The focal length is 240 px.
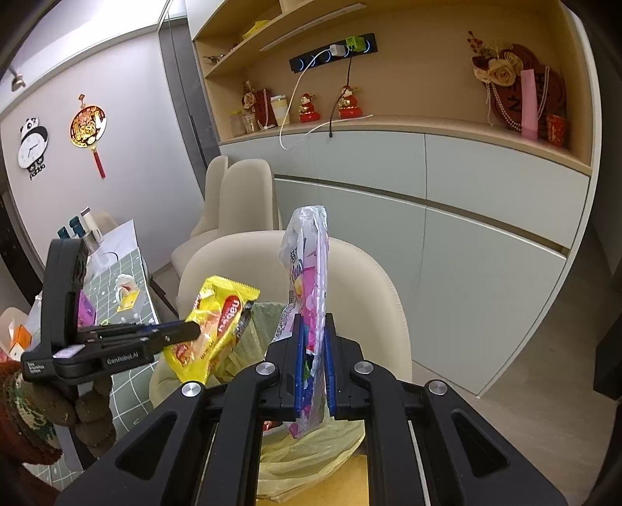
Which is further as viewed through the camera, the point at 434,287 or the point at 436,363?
the point at 436,363

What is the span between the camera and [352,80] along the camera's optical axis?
0.773 m

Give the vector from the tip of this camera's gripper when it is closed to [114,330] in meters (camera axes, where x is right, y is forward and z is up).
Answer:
(-0.196, 0.042, -0.031)

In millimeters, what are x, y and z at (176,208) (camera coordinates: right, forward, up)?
(-1312, 2028, 513)

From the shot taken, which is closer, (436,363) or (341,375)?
(341,375)

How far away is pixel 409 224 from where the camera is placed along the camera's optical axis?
0.653m

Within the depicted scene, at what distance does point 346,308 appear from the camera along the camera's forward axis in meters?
0.280

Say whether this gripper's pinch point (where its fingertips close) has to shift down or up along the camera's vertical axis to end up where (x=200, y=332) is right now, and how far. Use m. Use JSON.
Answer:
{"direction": "down", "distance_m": 0.033}

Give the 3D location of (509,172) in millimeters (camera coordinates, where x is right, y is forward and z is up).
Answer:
(427, 359, 192)

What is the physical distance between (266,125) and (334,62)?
581 mm

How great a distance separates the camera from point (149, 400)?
264 millimetres

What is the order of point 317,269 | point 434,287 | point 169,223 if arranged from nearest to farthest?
1. point 317,269
2. point 434,287
3. point 169,223

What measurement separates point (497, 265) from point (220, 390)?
0.660 metres

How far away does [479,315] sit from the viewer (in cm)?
59.9

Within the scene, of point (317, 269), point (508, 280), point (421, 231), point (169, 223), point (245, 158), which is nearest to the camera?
point (317, 269)

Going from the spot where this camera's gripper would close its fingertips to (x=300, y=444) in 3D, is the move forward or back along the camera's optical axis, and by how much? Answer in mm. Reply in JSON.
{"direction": "forward", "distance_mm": 36}

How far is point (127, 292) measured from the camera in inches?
16.50

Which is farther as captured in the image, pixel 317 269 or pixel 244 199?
pixel 244 199

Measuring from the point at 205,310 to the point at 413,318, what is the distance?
81.1 cm

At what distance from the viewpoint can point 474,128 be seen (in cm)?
42.8

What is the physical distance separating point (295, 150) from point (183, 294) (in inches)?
27.38

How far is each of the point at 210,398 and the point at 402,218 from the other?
0.689 meters

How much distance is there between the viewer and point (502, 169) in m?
0.369

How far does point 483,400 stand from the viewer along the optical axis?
72.7 centimetres

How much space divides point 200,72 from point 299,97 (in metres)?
0.682

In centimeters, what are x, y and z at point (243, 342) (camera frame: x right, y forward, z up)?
(-10.1, 33.1, -11.8)

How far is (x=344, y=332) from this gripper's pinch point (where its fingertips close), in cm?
16.4
